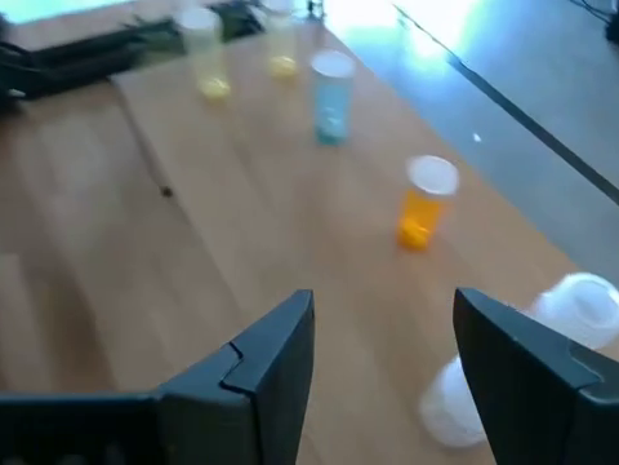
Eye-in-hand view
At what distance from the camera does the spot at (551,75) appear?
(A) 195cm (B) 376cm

(A) 195cm

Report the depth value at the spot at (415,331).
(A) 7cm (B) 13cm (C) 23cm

(C) 23cm

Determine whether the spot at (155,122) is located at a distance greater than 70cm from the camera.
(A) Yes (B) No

(B) No

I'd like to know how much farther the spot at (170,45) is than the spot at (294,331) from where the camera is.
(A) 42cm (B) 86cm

(A) 42cm

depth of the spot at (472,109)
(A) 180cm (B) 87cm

(A) 180cm

